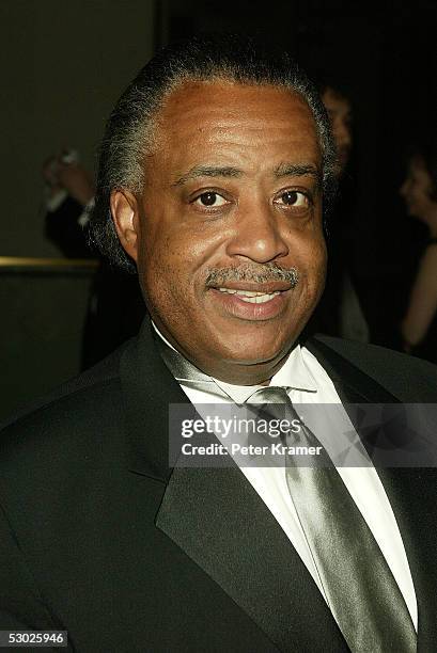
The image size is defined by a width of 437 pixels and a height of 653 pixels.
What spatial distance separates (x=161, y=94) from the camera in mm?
1154

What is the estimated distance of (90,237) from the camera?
1.41 meters

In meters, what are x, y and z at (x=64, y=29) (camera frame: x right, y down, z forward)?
(-0.75, -1.45, 4.23)

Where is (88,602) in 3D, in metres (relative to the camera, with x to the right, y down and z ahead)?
(-0.15, 0.32, 1.02)

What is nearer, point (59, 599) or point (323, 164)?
point (59, 599)

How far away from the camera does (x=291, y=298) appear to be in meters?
1.17

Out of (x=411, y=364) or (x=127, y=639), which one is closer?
(x=127, y=639)

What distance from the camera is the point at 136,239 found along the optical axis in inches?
48.1

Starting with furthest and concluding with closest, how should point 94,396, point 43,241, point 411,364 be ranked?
point 43,241 → point 411,364 → point 94,396

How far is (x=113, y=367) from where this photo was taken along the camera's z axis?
1.26 m

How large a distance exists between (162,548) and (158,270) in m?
0.36

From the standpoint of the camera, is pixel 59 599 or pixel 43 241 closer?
pixel 59 599

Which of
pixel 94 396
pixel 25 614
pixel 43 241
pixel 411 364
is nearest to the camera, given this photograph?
pixel 25 614

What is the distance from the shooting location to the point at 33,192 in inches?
167

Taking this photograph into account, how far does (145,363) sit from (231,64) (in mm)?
417

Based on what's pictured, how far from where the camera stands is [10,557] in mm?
1016

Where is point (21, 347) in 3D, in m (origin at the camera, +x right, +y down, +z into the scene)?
(-0.73, 0.08, 3.24)

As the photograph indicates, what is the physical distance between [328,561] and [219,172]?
51cm

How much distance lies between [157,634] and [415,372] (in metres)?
0.64

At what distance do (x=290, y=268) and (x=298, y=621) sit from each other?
44cm

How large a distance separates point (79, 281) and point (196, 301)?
7.45ft

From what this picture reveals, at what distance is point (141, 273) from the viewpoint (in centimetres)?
120

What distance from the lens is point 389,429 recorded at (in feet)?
4.20
